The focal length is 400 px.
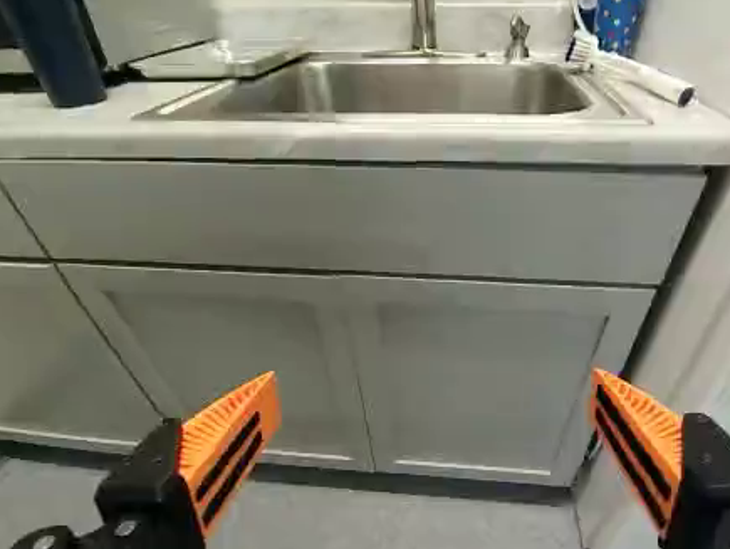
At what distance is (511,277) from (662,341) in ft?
0.822

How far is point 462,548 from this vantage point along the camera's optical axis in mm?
800

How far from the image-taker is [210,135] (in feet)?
1.682

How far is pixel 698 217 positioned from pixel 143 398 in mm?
986

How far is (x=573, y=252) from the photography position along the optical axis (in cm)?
47.9

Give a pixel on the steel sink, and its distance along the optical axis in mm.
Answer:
(415, 89), 853 mm

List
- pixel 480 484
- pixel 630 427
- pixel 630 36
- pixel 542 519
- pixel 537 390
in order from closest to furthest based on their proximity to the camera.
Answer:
1. pixel 630 427
2. pixel 537 390
3. pixel 630 36
4. pixel 542 519
5. pixel 480 484

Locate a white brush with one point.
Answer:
(648, 76)

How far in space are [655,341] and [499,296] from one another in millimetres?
259

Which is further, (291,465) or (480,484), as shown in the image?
(291,465)

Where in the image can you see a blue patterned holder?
(618, 9)

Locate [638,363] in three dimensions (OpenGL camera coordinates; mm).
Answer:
(440, -144, -578)

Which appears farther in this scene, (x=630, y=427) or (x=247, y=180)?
(x=247, y=180)

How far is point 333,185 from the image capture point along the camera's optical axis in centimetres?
50.7

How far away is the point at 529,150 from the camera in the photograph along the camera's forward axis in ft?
1.404

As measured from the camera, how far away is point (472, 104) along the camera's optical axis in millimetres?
834

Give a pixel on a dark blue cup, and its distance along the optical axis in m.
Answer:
[44, 34], 0.592 m

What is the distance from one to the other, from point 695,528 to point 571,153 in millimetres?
407

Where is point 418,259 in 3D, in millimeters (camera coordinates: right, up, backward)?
(72, 20, -531)

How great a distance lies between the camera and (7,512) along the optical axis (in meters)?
1.050

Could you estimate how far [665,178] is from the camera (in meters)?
0.406
